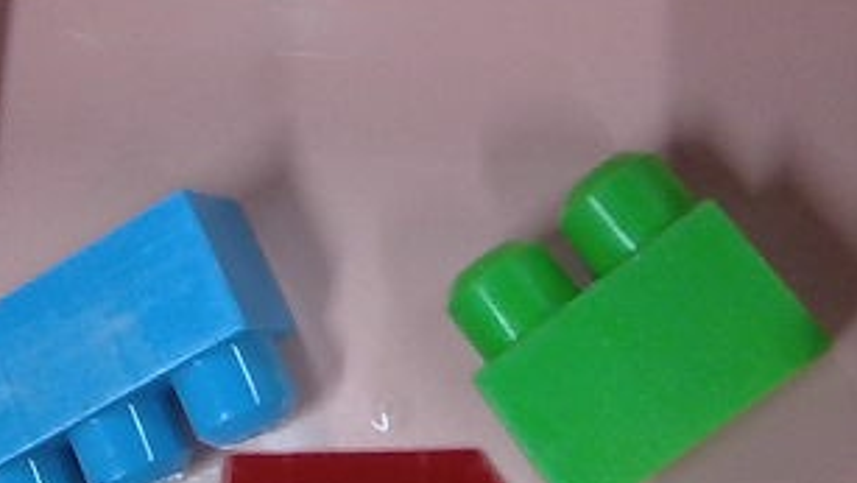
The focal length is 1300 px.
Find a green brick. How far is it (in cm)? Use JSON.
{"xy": [615, 372], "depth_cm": 26.8}
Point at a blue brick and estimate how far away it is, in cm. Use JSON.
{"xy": [71, 392], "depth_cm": 31.7}
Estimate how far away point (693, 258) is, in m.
0.265
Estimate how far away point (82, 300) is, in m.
0.318
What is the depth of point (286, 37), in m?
0.341
